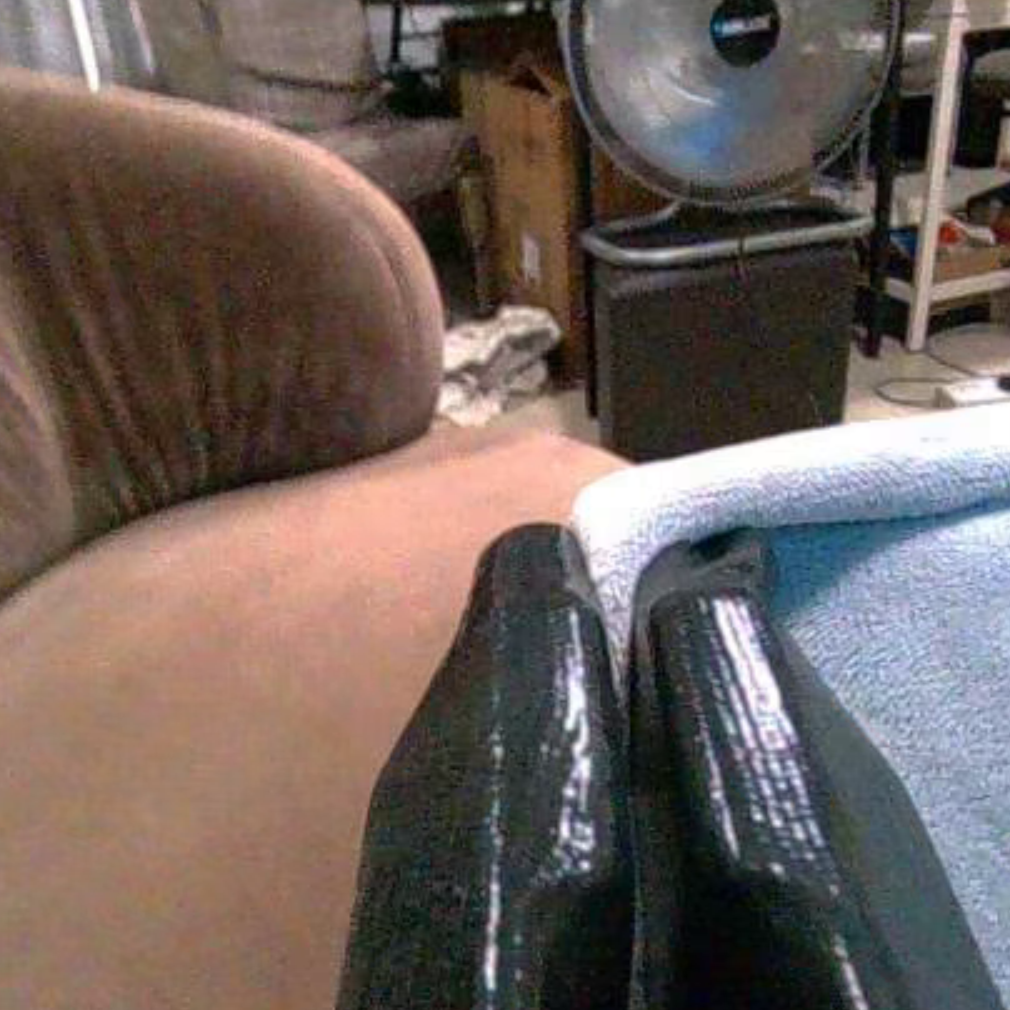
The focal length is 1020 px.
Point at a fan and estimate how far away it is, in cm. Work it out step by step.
Position in the image: (728, 28)
Opposite edges: (563, 40), (893, 40)
Size in the image = 893 − 563 = 330 px
Actual size ≈ 43.5 cm
Distance = focal length × actual size / size in the image = 1020 × 43.5 / 330 = 134.5 cm
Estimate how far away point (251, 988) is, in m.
0.369
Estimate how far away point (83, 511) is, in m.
0.720
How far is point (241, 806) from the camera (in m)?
0.442
